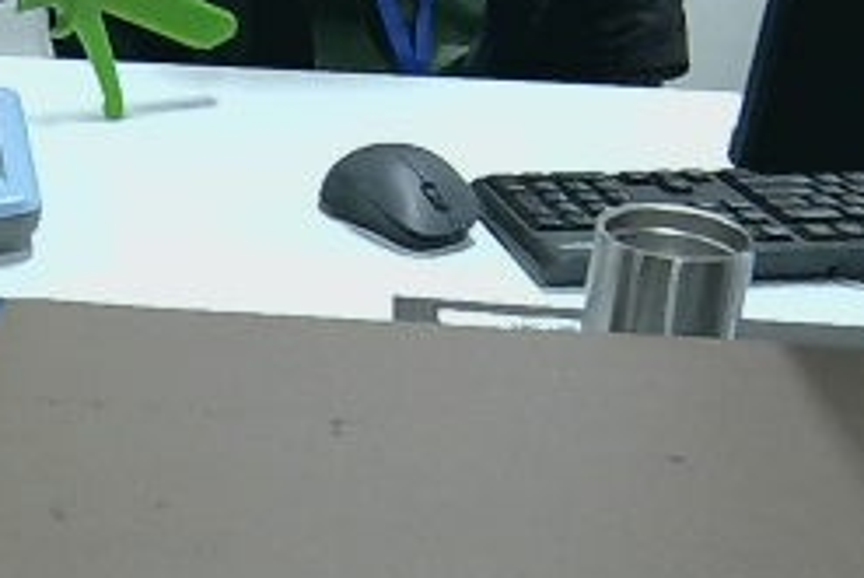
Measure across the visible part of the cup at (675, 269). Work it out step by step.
Physical size ≈ 5.6 cm
Endpoints: (589, 265), (749, 274)
Size in pixels = √((749 − 589)² + (274 − 265)²) = 160 px
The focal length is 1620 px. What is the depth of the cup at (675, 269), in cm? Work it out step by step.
Depth = focal length × physical size ÷ size in pixels = 1620 × 5.6 ÷ 160 = 56.7 cm
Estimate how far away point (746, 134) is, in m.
0.605
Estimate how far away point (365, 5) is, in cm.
136.9
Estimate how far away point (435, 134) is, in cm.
109.2
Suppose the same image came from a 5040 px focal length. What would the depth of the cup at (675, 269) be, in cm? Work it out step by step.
Depth = focal length × physical size ÷ size in pixels = 5040 × 5.6 ÷ 160 = 176.4 cm
